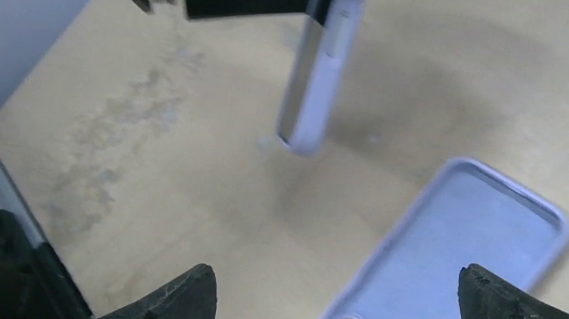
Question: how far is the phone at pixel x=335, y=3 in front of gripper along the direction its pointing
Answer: The axial distance from the jaws to the phone at pixel x=335, y=3 is 0.102 m.

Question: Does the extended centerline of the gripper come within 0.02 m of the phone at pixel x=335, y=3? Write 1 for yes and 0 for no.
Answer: 0

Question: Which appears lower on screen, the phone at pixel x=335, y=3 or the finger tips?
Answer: In the shot, the finger tips appear lower than the phone at pixel x=335, y=3.

